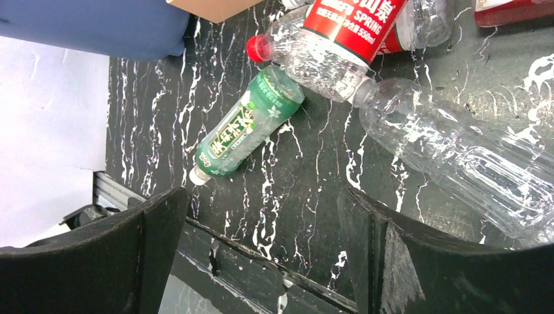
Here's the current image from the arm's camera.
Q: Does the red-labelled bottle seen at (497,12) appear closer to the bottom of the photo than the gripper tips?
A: No.
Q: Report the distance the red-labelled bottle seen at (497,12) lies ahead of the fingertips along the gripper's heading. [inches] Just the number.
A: 5.2
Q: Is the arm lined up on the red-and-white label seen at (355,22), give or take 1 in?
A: No.
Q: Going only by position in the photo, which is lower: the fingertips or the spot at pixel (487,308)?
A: The spot at pixel (487,308).
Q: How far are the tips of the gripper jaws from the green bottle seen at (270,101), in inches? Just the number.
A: 7.6
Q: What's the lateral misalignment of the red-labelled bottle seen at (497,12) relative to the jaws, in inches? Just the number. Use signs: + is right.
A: 6.9
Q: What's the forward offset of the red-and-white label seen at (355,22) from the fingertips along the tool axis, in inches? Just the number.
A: 4.5
